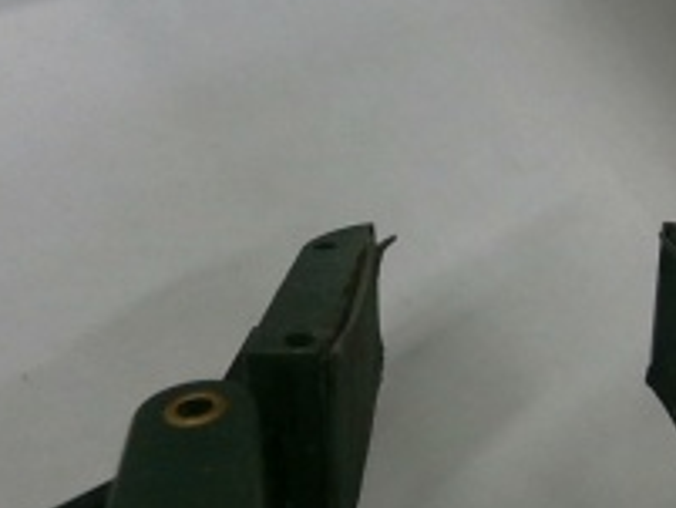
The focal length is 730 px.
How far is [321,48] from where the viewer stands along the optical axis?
0.157m

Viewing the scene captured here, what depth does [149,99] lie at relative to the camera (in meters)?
0.148

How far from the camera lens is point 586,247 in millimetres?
140

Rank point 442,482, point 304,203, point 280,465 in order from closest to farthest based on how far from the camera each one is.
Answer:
point 280,465 < point 442,482 < point 304,203

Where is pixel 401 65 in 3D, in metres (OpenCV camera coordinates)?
(0.014, -0.041, 0.157)

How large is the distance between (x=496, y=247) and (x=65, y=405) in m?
0.078

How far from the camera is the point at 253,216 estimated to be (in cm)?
13.8

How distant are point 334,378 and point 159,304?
6.3 centimetres

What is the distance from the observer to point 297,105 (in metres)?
0.150

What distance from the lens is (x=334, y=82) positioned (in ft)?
0.504

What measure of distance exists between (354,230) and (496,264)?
0.046 metres

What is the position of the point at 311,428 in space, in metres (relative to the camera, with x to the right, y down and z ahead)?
(-0.002, 0.017, 0.074)

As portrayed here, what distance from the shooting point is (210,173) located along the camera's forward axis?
142 millimetres

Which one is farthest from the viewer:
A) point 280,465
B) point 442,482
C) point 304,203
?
point 304,203

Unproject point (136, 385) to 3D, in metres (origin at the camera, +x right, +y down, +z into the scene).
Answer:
(-0.031, 0.021, 0.123)

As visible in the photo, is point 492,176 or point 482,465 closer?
point 482,465

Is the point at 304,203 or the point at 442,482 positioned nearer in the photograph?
the point at 442,482

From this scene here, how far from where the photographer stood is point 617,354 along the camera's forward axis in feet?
0.428

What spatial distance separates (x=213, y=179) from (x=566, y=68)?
83 millimetres

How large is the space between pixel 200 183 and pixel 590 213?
0.252 feet

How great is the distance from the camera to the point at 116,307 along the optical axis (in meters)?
0.129

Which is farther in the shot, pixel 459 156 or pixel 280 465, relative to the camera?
pixel 459 156
